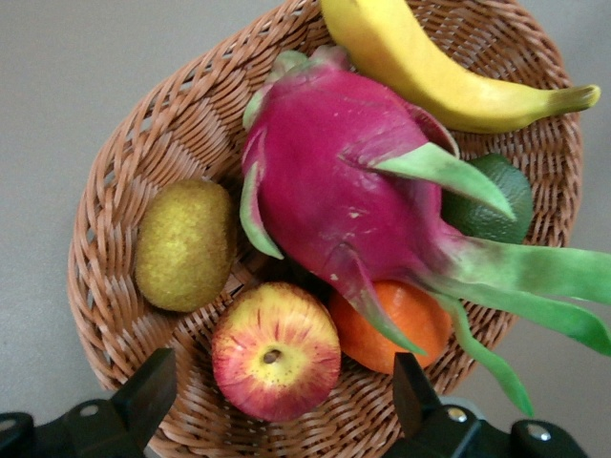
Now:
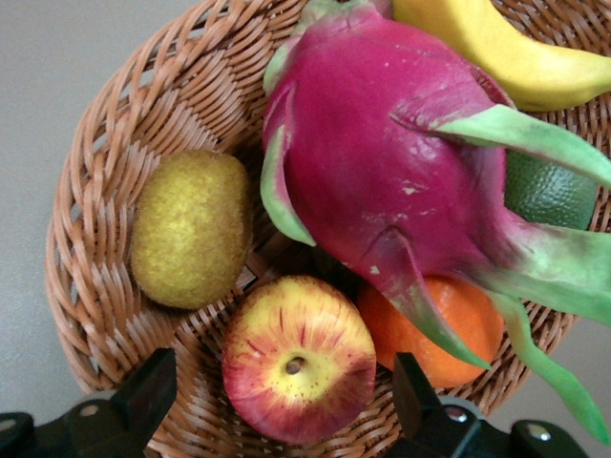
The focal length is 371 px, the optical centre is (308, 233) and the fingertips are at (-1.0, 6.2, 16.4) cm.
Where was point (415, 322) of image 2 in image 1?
[368, 319]
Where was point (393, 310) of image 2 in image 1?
[353, 309]
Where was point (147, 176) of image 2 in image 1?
[147, 202]
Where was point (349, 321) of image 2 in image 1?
[316, 319]
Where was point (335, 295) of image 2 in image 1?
[305, 298]
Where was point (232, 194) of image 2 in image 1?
[217, 217]
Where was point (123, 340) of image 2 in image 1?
[130, 338]
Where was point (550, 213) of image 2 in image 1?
[491, 224]
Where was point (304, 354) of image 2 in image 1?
[279, 347]
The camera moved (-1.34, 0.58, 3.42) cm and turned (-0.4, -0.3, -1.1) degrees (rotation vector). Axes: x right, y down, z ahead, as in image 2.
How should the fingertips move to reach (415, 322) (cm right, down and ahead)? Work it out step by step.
Same point in image 1: (368, 319)
Lens distortion: small
With the camera's turn undone = (368, 319) rotated by (0.4, 0.3, 1.1) degrees = (368, 317)
Shift in x = 368 - 415 = -47 px
Pixels from centre = 368 - 308 = 60 px
Depth = (focal length × move right - pixels from centre × move ahead) / shift = (371 × (-1.34) - 60 × 3.42) / (-47) = (-497.14 - 205.2) / (-47) = -702.34 / (-47) = 14.9 cm
Right of the camera = (x - centre x) × depth / focal length = (415 - 308) × 14.9 / 371 = 4.3 cm
Down from the camera = (y - centre y) × depth / focal length = (322 - 233) × 14.9 / 371 = 3.6 cm
Offset = (right, down, depth) - fingertips = (4.3, 3.6, 14.9) - (-1.0, 6.2, 16.4) = (5.3, -2.6, -1.5) cm
Between the fingers? no
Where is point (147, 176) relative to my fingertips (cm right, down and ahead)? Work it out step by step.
Same point in image 1: (147, 202)
Lens distortion: small, but there's too little parallax to triangulate reliably
Depth ≈ 15.7 cm
Right of the camera = (x - centre x) × depth / focal length = (147 - 308) × 15.7 / 371 = -6.8 cm
Down from the camera = (y - centre y) × depth / focal length = (176 - 233) × 15.7 / 371 = -2.4 cm
Offset = (right, down, depth) - fingertips = (-6.8, -2.4, 15.7) - (-1.0, 6.2, 16.4) = (-5.8, -8.6, -0.7) cm
Between the fingers? no
